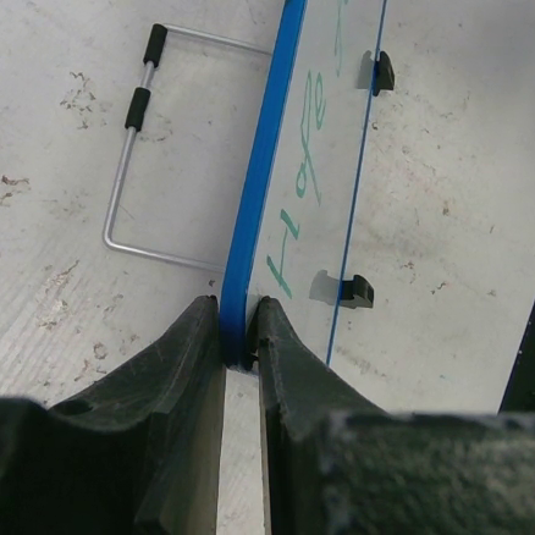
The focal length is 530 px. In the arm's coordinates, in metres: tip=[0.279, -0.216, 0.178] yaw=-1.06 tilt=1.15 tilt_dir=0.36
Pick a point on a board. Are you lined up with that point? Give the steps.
Board: at (290, 242)
Going straight down, the gripper lands at: (155, 343)
Error right in the image ~ 0.018 m
Error up in the image ~ 0.022 m
Image right, in the arm's axes = (cos(yaw), sin(yaw)) = (cos(-1.06), sin(-1.06)) = (0.489, -0.872)
Image up, in the arm's axes = (-sin(yaw), cos(yaw)) = (0.872, 0.489)
Move = error right * image right + error up * image up = 0.018 * (0.489, -0.872) + 0.022 * (0.872, 0.489) = (0.028, -0.005) m
New position = tip + move = (0.279, -0.216) + (0.028, -0.005) = (0.307, -0.221) m
Length of the move = sqrt(0.028**2 + (-0.005)**2) = 0.028 m
Lined up (within 0.02 m)? 0.028 >= 0.02, so no
